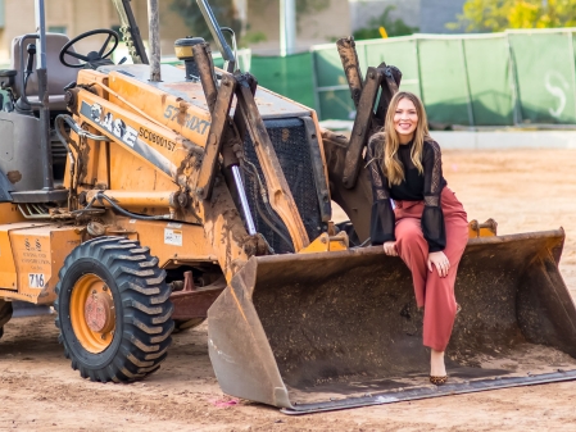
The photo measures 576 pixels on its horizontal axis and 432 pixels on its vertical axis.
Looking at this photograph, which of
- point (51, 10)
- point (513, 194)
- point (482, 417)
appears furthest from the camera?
point (51, 10)

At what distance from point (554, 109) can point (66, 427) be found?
21910 millimetres

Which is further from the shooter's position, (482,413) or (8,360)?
(8,360)

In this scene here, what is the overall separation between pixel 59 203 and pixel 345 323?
2366mm

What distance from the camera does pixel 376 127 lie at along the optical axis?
28.5 feet

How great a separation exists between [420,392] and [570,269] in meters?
5.78

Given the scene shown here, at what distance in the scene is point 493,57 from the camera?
94.8 feet

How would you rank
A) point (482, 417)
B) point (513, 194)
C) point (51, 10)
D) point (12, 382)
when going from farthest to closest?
point (51, 10) > point (513, 194) > point (12, 382) > point (482, 417)

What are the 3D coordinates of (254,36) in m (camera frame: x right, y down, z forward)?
(-1.21, -6.50, 49.33)

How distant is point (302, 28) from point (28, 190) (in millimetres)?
43158

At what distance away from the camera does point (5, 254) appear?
906cm

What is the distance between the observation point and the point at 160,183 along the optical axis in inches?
336

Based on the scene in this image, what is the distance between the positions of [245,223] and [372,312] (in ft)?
3.06

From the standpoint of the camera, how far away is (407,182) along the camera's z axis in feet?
25.6

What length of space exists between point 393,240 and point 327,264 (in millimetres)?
418

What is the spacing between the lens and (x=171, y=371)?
8.82 meters

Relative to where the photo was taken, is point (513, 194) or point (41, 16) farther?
point (513, 194)

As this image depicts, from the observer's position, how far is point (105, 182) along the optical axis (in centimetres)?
898

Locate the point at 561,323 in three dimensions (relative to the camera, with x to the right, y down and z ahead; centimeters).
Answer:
(167, 66, 838)

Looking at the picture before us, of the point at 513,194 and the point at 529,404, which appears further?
the point at 513,194

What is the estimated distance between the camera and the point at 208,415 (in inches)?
287

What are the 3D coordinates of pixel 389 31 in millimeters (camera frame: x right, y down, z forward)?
(3953, -7207, 53269)

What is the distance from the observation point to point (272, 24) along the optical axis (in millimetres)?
49903
